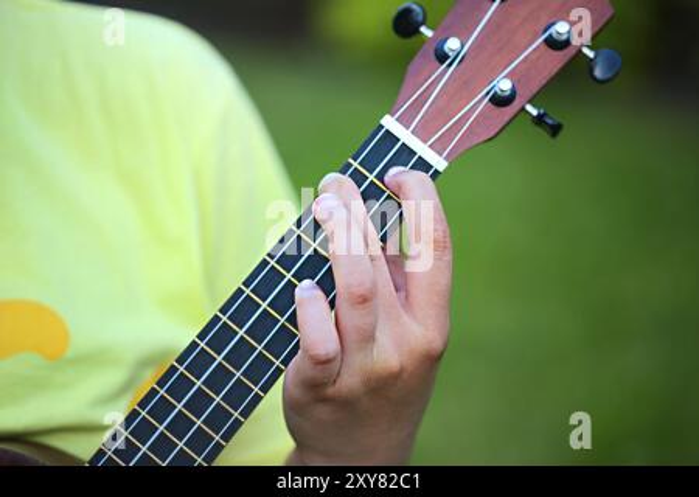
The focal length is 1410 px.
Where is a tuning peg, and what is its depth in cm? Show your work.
Location: (603, 64)
Edges: (583, 45), (617, 75)
Size in the image = sqrt((617 - 583)**2 + (75 - 45)**2) = 45 px
Real size ~ 1.8 cm
Distance from the camera = focal length * real size / size in the image = 1410 * 1.8 / 45 = 56.4 cm
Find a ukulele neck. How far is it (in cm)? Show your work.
Location: (253, 328)
Edges: (129, 465), (412, 135)
Size in the image = sqrt((412 - 129)**2 + (465 - 135)**2) = 435 px
Real size ~ 17.7 cm
Distance from the camera = focal length * real size / size in the image = 1410 * 17.7 / 435 = 57.4 cm
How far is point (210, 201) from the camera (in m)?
0.66
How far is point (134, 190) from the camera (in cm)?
64.9
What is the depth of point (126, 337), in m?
0.61
